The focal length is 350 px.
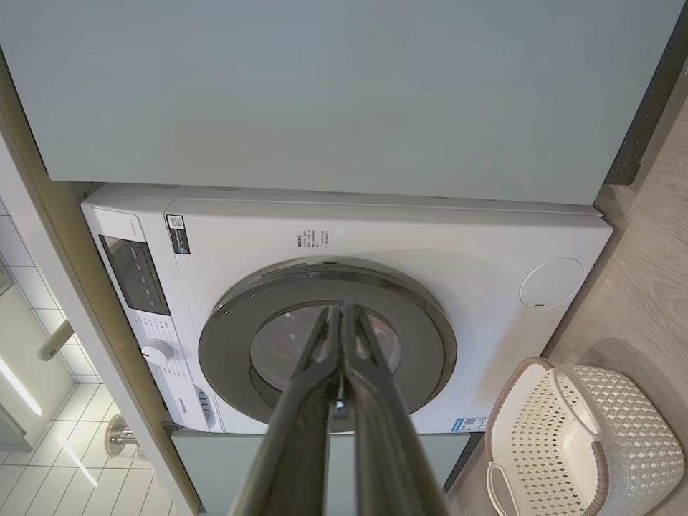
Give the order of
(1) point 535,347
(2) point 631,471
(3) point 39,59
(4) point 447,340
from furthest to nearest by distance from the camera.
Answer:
(1) point 535,347 > (4) point 447,340 > (2) point 631,471 > (3) point 39,59

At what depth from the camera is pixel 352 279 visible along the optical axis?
1.854 feet

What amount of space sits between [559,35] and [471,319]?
0.477m

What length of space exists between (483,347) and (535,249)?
0.824 feet

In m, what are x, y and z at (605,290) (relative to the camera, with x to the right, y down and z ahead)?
(0.489, 0.061, 0.650)

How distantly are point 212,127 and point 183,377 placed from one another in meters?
0.542

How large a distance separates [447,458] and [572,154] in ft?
3.013

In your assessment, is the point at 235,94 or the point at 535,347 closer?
the point at 235,94

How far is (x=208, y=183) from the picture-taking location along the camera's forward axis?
1.649 feet

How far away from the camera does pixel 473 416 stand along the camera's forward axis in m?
0.899

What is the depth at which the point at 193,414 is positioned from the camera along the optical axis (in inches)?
32.36

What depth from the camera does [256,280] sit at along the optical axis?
591 millimetres

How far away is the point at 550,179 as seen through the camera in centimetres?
52.9

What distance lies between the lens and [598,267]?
0.665 meters

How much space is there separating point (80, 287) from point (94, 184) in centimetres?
17.3

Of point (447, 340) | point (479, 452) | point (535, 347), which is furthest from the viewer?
point (479, 452)

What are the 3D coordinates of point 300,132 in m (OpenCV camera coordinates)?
(-0.058, -0.169, 0.469)

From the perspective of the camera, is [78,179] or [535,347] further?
[535,347]

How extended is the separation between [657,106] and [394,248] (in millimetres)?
421

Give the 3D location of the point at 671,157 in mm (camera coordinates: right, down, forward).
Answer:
(513, -158, 533)

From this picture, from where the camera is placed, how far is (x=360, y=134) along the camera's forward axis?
0.474 meters

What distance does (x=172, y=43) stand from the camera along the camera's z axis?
0.404m

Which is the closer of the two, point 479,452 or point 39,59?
point 39,59
